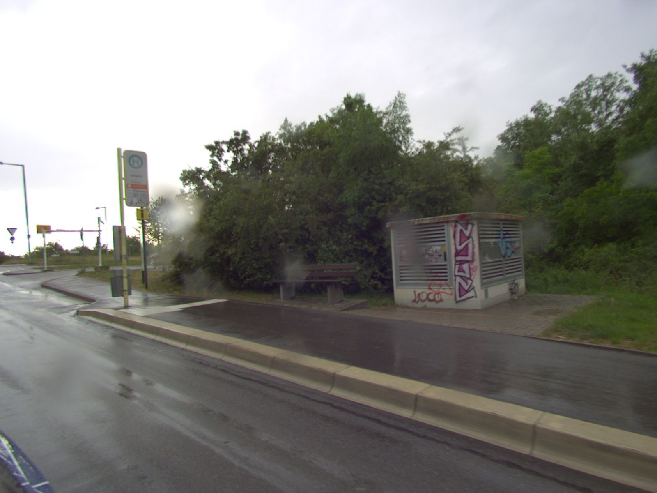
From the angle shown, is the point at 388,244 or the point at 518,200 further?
the point at 518,200

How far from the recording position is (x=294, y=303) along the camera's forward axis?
366 inches

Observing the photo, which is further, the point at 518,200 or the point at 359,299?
the point at 518,200

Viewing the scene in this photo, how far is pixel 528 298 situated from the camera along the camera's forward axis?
851 centimetres

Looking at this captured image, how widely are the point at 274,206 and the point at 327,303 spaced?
3.30 m

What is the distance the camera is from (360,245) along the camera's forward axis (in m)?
11.6

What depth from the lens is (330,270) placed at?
993cm

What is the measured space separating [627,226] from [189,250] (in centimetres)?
1524

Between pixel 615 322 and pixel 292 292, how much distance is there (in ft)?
20.2

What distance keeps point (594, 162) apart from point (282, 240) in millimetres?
18129

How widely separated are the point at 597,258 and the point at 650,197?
3.43 metres

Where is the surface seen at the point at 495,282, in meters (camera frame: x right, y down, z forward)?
(3.45, 0.73, 8.42)

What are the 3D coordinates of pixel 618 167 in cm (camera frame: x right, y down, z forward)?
(1316, -351, 1849)

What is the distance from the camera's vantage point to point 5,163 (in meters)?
33.9

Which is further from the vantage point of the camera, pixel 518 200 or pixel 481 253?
pixel 518 200

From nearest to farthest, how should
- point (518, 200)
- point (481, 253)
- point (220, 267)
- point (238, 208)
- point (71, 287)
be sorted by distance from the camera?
point (481, 253)
point (238, 208)
point (220, 267)
point (71, 287)
point (518, 200)

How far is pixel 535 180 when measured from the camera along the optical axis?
18.9 metres

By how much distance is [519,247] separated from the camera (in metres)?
9.74

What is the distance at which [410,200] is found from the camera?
1054 centimetres

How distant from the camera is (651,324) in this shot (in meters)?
5.39

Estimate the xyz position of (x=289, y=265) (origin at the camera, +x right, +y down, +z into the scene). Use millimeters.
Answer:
(-930, 431, 9829)

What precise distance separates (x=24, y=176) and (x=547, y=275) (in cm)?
3993

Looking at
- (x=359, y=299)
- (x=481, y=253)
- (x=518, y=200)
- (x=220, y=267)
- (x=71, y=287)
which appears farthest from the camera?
(x=518, y=200)
